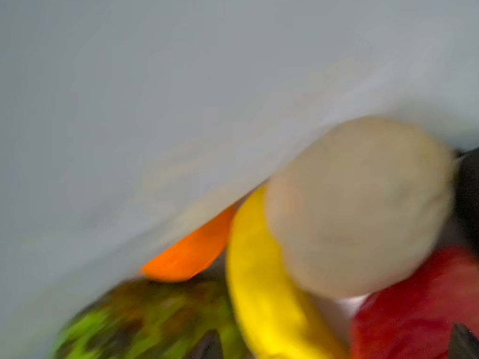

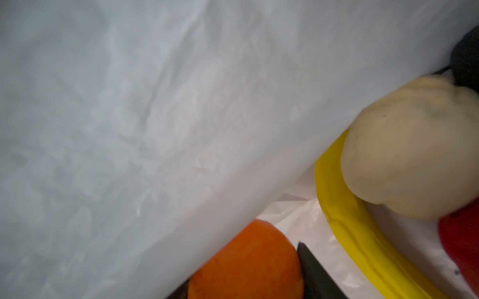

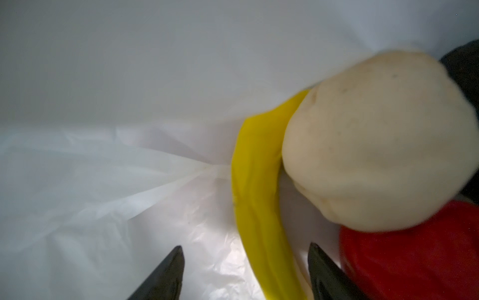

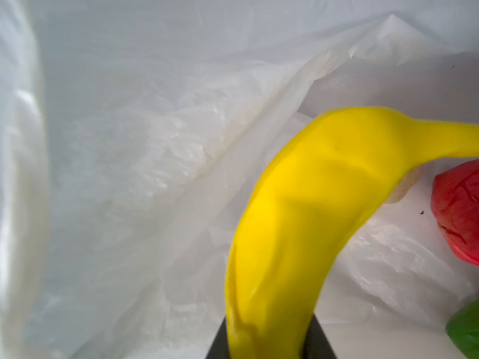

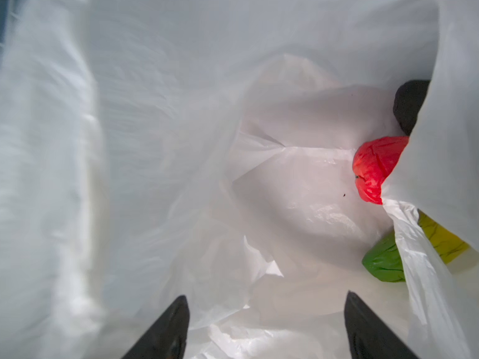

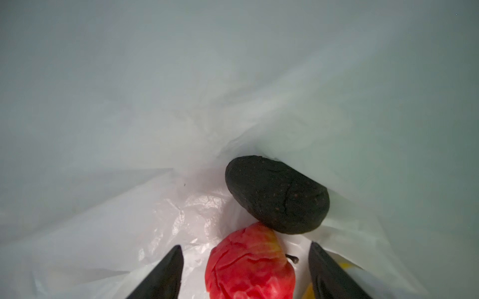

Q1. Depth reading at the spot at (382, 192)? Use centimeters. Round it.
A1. 16

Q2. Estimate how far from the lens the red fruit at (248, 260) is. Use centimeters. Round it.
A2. 13

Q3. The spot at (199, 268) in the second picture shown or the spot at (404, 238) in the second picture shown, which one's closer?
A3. spot at (199, 268) in the second picture shown

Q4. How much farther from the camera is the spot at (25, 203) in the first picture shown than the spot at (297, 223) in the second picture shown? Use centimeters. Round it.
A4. 7

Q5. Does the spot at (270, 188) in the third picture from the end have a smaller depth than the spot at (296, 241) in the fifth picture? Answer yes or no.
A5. Yes

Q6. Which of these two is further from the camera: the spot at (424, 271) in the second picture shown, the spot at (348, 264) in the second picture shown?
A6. spot at (348, 264) in the second picture shown

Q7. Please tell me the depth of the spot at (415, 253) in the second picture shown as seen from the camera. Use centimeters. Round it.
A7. 12

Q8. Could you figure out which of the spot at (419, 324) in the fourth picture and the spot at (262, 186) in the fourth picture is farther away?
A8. spot at (419, 324) in the fourth picture

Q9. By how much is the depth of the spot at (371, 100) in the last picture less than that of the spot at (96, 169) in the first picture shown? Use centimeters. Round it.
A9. 7

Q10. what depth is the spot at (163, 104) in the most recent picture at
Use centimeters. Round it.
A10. 21

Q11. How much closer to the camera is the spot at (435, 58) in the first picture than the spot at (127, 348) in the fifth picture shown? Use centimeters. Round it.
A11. 4

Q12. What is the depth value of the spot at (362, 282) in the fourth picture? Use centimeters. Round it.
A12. 22

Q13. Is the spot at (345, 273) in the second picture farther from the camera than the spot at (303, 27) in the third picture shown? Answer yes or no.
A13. Yes

